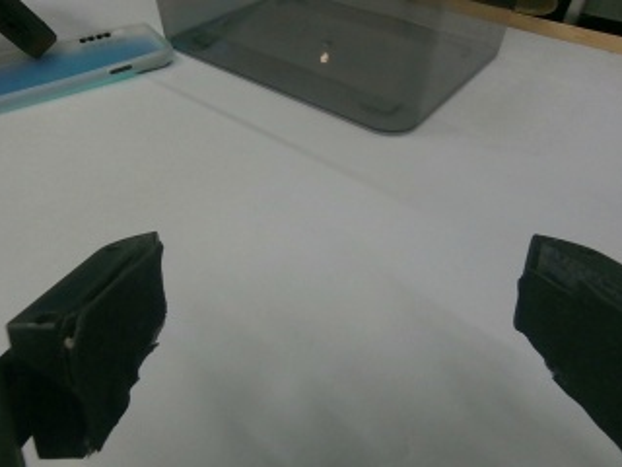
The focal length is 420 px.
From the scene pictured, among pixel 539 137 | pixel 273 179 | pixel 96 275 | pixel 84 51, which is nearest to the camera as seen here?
pixel 96 275

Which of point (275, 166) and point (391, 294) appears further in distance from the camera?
point (275, 166)

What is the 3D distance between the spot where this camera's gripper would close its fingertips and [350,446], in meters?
0.069

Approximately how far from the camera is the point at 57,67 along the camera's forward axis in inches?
11.89

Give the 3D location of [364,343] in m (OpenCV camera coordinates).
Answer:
(0.020, 0.042, 0.163)

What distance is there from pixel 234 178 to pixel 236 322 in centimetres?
8.9

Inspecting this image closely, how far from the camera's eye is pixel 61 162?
23.5cm

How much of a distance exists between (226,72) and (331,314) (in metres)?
0.215

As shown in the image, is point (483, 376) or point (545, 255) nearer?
point (545, 255)

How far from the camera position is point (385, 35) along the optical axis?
21.3 centimetres

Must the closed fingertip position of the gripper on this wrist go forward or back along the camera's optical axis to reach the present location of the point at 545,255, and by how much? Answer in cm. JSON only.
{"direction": "back", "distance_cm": 2.9}

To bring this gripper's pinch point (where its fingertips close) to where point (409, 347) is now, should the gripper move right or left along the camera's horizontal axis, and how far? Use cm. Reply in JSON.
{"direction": "right", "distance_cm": 3.2}

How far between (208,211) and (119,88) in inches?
5.83

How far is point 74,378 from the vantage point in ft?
0.197

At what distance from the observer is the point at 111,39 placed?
0.341 m

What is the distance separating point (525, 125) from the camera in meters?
0.265

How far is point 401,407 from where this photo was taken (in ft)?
0.482

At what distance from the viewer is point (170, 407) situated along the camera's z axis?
145mm

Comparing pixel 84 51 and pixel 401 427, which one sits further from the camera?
pixel 84 51

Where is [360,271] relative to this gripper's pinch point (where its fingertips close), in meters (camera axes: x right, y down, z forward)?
(0.017, 0.010, 0.073)

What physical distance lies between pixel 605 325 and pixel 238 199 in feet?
0.564

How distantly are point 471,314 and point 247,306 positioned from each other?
91mm

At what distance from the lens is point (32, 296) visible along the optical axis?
0.571 ft

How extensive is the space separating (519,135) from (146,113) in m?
0.233

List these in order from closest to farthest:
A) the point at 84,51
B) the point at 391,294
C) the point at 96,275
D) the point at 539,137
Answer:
the point at 96,275 < the point at 391,294 < the point at 539,137 < the point at 84,51

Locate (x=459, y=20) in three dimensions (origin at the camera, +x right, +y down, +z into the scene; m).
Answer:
(0.080, -0.115, 0.230)

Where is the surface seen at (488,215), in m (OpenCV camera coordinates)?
(0.087, -0.009, 0.211)
